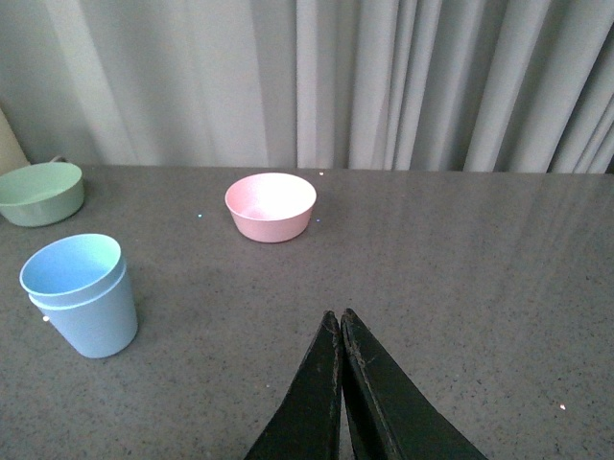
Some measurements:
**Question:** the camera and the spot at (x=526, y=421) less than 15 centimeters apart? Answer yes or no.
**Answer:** No

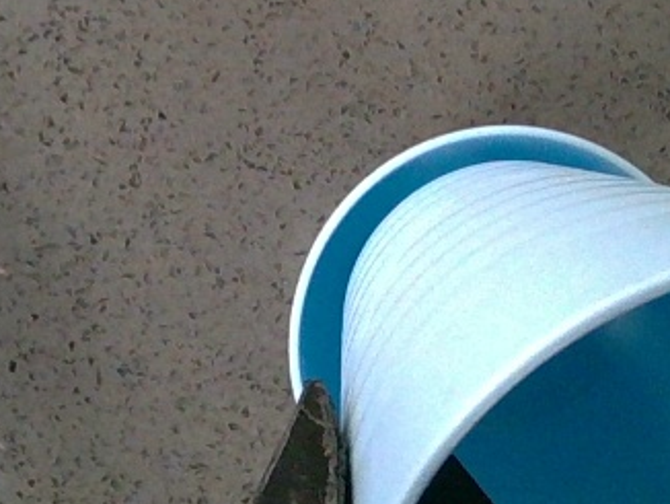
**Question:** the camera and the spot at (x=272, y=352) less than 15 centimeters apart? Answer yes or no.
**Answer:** No

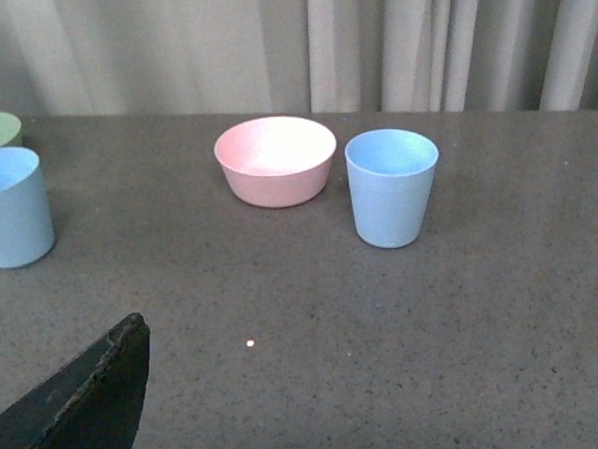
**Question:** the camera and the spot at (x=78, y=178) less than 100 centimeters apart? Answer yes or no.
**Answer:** Yes

